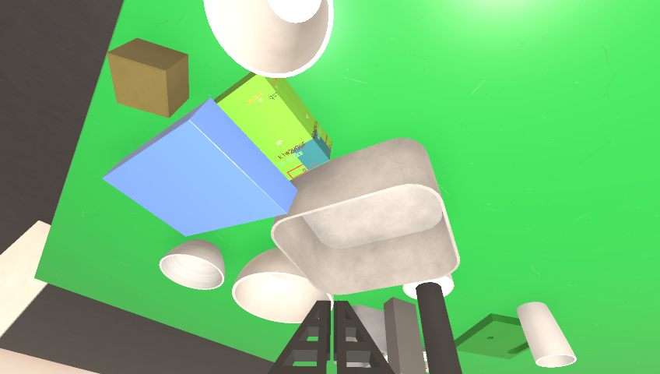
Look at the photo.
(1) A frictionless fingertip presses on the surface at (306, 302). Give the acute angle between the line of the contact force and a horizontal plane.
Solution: approximately 21 deg
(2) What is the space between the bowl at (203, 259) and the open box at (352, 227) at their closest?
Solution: approximately 0.158 meters
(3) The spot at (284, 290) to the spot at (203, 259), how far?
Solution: approximately 0.172 meters
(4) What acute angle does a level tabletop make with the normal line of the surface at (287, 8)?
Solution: approximately 90 deg
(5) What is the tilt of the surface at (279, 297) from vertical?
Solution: approximately 26 deg
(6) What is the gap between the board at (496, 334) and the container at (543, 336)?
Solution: approximately 0.017 meters
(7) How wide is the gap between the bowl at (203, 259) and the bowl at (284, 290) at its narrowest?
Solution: approximately 0.025 meters
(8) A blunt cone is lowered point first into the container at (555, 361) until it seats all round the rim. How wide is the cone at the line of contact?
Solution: approximately 0.057 meters
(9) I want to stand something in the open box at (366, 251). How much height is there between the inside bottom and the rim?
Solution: approximately 0.082 meters
